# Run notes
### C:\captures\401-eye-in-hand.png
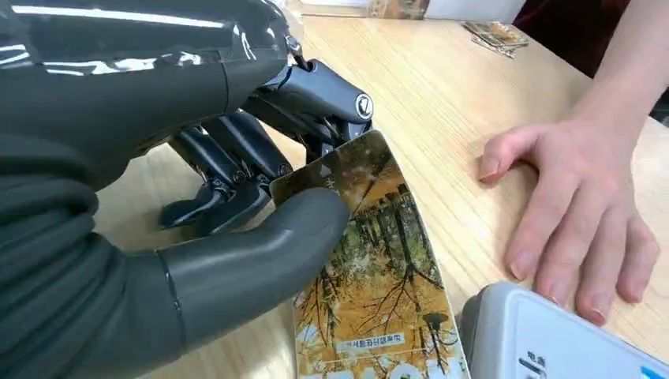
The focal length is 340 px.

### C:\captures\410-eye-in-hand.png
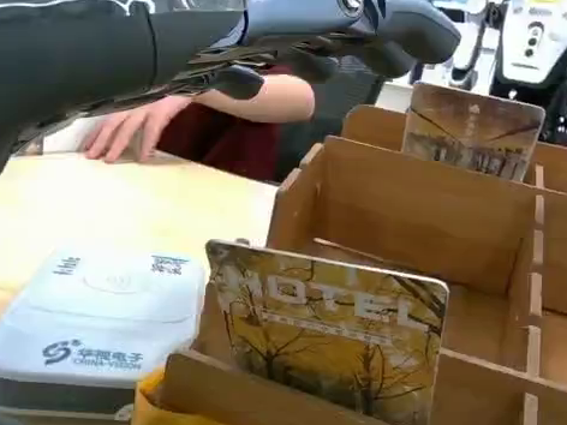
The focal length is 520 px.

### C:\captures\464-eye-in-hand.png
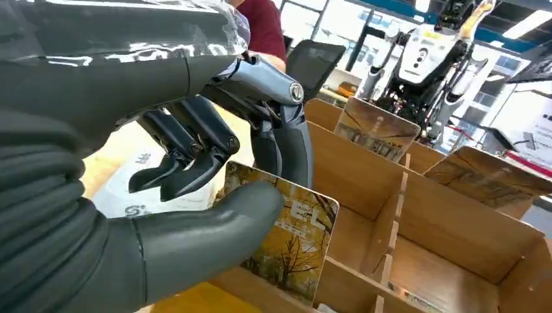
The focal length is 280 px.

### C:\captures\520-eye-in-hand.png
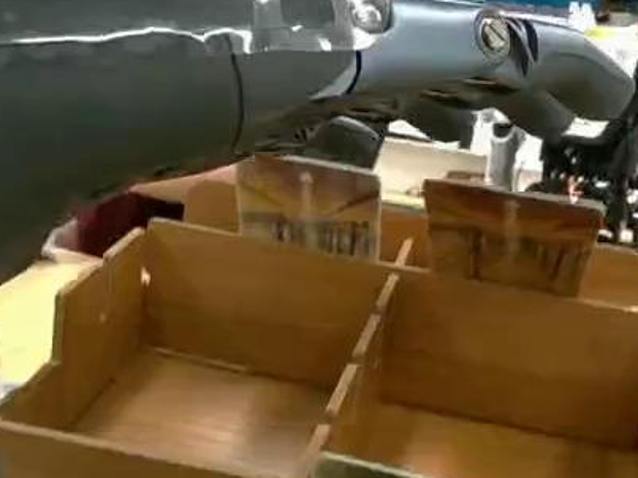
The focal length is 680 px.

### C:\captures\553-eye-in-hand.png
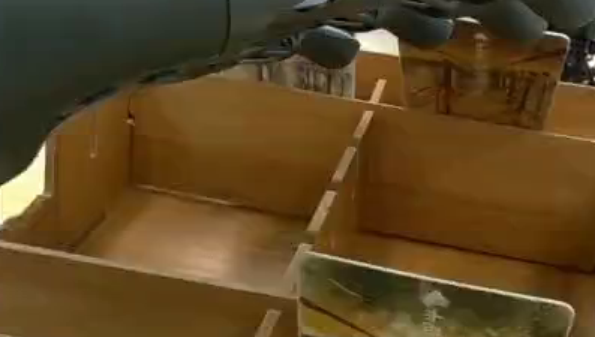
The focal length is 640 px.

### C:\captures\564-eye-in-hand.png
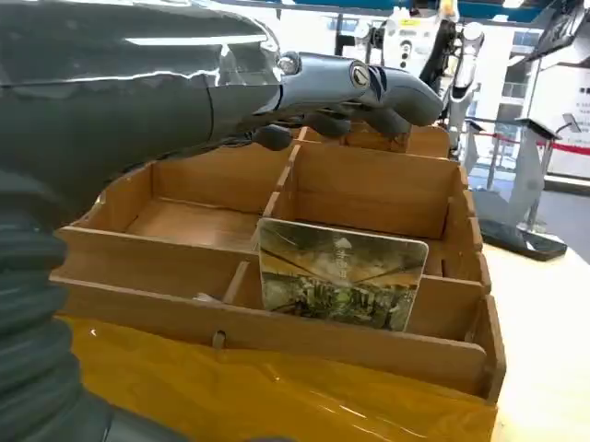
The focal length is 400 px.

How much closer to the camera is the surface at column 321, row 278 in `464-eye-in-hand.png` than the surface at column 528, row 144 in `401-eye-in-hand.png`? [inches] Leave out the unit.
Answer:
4.9
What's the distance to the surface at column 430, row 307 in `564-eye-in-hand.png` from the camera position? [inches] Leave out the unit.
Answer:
6.1
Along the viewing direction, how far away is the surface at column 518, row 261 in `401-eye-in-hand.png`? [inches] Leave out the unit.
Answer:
8.0
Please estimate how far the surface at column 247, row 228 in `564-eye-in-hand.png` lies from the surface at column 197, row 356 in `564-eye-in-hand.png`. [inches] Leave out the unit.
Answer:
4.4
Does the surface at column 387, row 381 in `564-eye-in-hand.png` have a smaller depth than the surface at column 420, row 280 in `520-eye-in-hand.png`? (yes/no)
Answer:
Yes
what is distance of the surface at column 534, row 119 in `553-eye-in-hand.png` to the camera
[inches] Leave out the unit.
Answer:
8.6
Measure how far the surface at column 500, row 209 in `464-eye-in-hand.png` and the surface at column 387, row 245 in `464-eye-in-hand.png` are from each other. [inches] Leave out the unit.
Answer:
3.8
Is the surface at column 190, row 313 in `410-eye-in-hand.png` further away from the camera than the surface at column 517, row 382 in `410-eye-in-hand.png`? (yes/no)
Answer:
Yes
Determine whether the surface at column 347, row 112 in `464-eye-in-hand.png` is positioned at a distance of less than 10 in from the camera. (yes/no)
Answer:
Yes
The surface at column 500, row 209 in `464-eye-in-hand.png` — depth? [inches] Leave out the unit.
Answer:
7.4
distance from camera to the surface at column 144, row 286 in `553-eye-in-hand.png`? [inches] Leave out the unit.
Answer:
6.9
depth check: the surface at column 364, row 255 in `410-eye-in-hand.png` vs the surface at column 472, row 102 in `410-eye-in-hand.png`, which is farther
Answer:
surface at column 364, row 255 in `410-eye-in-hand.png`
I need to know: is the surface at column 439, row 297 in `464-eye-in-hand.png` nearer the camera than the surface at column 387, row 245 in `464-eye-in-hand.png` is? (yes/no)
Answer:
No
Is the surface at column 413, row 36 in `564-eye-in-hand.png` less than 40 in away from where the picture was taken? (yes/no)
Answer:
No
